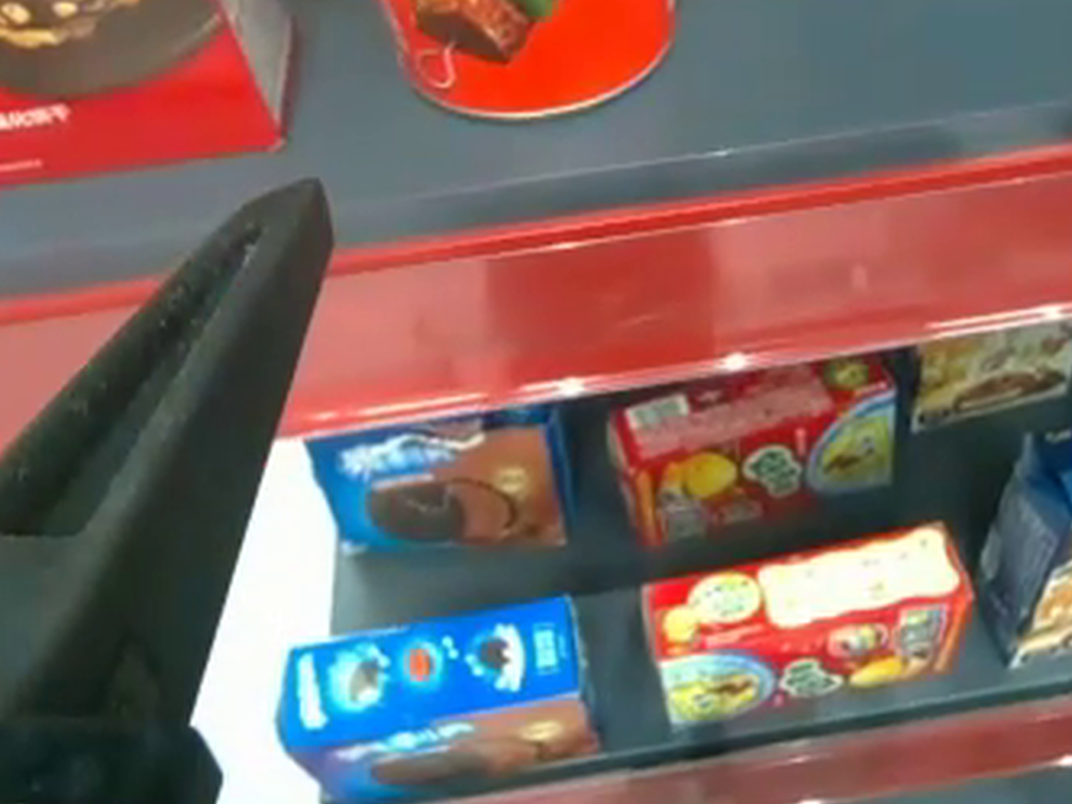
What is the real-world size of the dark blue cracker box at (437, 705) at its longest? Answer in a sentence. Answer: My estimate is 5.2 inches.
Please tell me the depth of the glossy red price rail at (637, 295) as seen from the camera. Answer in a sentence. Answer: Its depth is about 8.5 inches.
